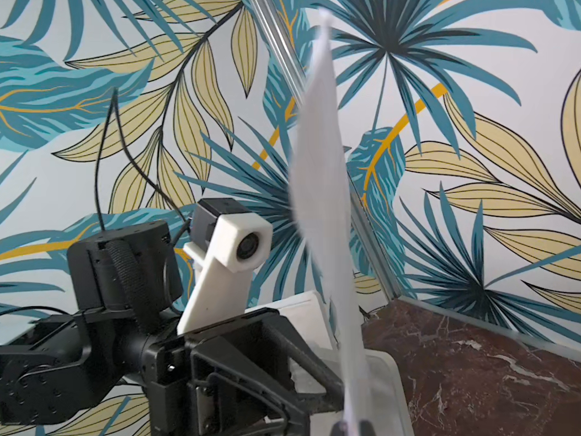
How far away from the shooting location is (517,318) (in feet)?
1.806

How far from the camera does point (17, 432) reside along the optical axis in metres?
0.722

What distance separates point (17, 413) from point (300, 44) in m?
0.719

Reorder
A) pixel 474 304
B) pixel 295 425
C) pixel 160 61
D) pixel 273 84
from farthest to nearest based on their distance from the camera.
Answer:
pixel 273 84 > pixel 160 61 > pixel 474 304 > pixel 295 425

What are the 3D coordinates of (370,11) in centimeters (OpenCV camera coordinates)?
(12.7, -29.7, 57.0)

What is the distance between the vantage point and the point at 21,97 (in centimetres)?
72.3

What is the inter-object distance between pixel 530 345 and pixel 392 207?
35.5 centimetres

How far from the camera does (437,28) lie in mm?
470

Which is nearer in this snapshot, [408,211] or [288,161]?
[408,211]

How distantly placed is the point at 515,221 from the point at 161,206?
2.102ft

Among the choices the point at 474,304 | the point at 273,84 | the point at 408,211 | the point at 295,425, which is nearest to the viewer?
the point at 295,425

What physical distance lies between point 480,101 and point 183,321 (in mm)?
425

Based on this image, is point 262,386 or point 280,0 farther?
point 280,0

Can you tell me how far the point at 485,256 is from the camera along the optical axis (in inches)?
22.15

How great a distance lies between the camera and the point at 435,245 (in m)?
0.679

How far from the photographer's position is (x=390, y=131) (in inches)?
25.67

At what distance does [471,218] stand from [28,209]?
75.3cm

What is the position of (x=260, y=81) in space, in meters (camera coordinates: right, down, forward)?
(-0.059, -0.276, 0.841)

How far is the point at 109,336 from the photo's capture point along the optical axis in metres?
0.323

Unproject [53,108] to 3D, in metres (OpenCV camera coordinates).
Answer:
(-0.407, -0.179, 0.737)

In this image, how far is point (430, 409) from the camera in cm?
50.2

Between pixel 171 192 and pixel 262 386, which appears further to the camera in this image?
pixel 171 192

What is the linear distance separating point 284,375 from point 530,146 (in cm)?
37.9
